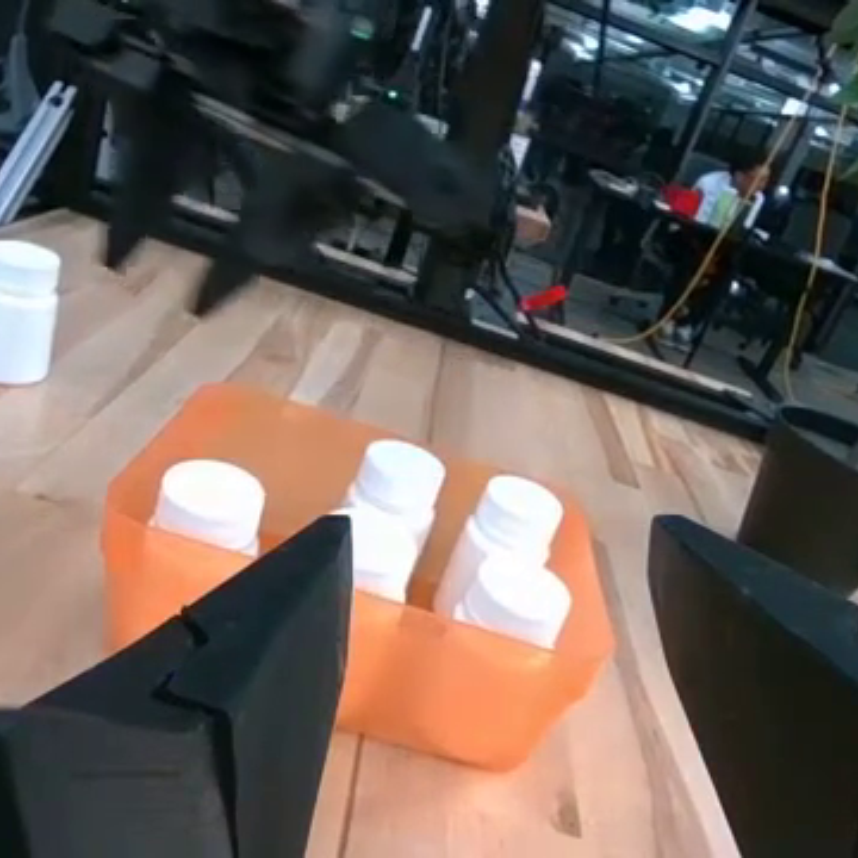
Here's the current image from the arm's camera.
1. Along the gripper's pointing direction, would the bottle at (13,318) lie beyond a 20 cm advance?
Yes.
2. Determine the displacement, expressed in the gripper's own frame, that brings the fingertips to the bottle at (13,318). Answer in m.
0.237 m to the left, then 0.032 m down, then 0.301 m forward.
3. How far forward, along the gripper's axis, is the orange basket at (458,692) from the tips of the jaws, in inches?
5.1 in.
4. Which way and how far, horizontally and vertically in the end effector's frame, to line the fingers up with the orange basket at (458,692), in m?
0.007 m to the left, then 0.129 m down.
